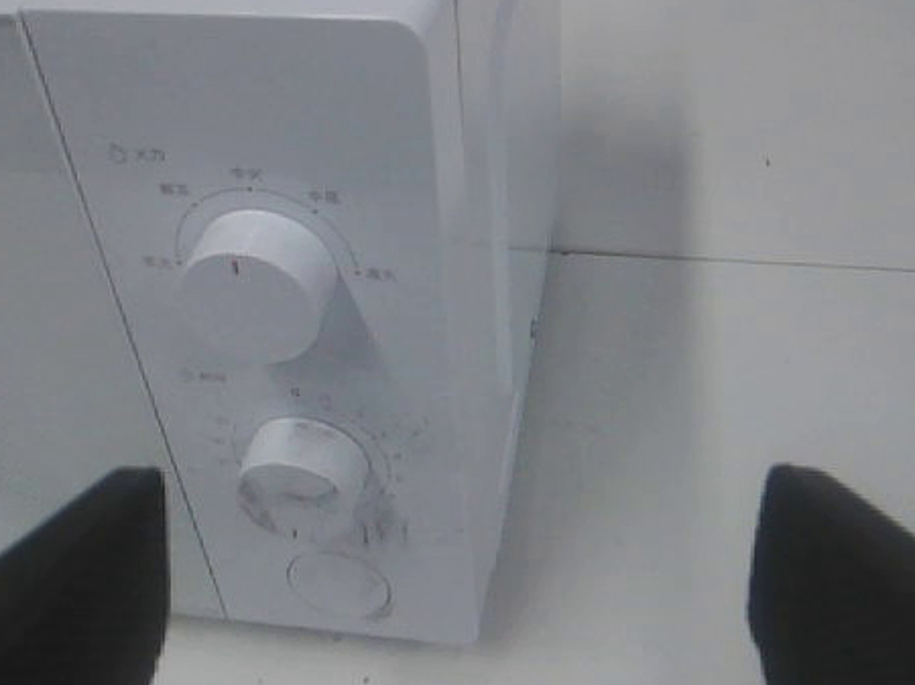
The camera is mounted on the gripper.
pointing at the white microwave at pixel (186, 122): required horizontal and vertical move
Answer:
6.3 centimetres left and 2.0 centimetres up
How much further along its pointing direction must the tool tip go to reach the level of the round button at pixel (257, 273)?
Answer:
around 12.7 centimetres
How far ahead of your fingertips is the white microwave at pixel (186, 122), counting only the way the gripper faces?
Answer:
around 13.7 centimetres
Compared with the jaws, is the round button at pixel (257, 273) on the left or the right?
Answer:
left
